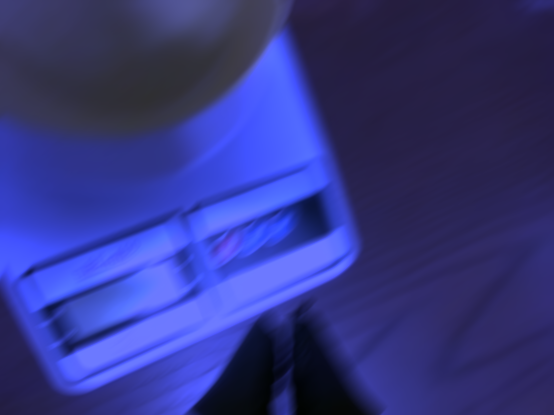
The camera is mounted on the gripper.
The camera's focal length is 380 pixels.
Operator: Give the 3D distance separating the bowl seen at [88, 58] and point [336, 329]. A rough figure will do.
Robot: The bowl seen at [88, 58] and point [336, 329] are 18 cm apart.
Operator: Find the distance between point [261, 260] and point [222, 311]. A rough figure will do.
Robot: The estimated distance from point [222, 311] to point [261, 260] is 3 cm.
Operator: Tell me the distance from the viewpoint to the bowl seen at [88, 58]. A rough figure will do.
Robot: The bowl seen at [88, 58] is at a depth of 15 cm.
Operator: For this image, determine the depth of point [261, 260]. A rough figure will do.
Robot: The camera is separated from point [261, 260] by 19 cm.
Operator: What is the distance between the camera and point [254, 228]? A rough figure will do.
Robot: Along the camera's viewing axis, point [254, 228] is 18 cm out.
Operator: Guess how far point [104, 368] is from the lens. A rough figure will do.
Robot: Point [104, 368] lies at roughly 17 cm from the camera.
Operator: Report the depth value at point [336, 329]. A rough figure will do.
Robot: From the viewpoint of this photo, point [336, 329] is 21 cm away.
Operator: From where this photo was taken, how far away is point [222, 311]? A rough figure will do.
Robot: Looking through the camera, point [222, 311] is about 18 cm away.
